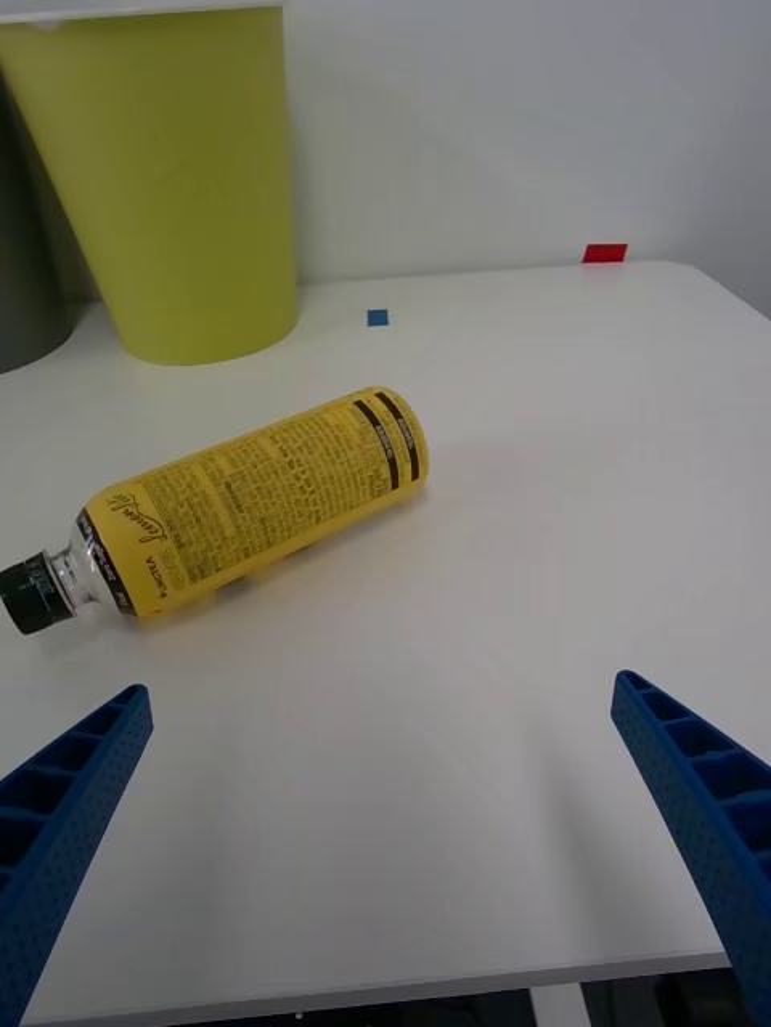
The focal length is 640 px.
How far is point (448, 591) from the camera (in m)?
0.31
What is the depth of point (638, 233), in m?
0.65
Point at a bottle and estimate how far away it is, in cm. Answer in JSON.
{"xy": [180, 533], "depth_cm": 27.2}
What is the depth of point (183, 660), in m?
0.28
